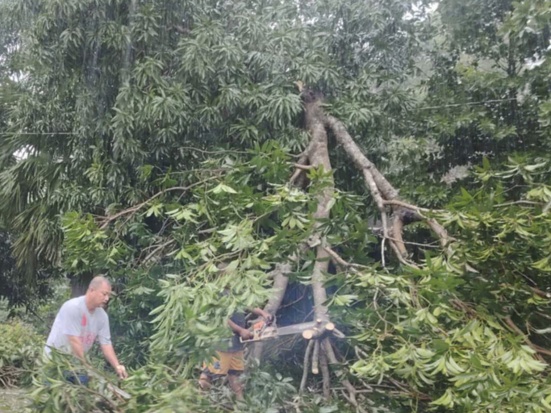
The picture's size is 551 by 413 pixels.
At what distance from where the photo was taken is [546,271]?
6.47 meters

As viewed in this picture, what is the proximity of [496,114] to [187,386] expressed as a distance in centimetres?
661

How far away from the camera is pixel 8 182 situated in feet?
35.8

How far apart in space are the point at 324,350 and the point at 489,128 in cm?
400

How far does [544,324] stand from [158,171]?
4994mm

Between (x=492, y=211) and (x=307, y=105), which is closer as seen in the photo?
(x=492, y=211)

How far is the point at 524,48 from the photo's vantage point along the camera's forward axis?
9595 mm

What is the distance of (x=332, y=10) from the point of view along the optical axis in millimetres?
9955

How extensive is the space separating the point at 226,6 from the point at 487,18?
3.60m

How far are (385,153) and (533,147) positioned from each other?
1973 millimetres

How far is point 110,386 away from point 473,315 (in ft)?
10.0

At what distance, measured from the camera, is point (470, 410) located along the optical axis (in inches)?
218

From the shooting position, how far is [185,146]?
9421mm

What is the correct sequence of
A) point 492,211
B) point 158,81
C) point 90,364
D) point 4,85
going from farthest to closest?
point 4,85, point 158,81, point 492,211, point 90,364

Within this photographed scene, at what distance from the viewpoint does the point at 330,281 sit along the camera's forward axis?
22.4 ft

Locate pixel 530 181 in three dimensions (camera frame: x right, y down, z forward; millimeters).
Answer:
(2326, -226, 7162)

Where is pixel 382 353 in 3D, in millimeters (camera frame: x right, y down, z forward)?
(847, 1167, 6178)

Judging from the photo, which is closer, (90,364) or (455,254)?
(90,364)

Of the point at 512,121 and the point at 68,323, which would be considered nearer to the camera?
the point at 68,323

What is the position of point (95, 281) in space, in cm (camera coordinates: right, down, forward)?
(-142, 59, 609)

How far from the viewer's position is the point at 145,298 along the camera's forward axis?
8896mm

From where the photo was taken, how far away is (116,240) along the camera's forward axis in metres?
8.35

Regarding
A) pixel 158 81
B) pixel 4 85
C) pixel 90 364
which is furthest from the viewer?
pixel 4 85
